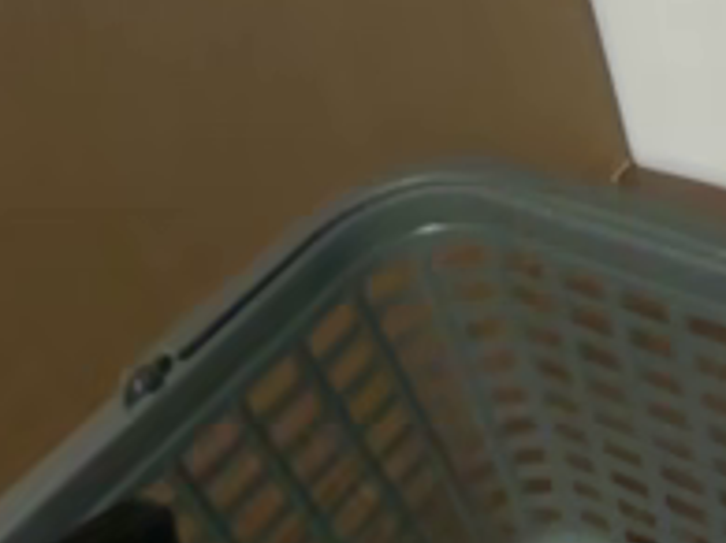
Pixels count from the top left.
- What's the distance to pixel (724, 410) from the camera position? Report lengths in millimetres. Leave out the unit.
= 544
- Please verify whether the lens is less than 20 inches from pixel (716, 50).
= No
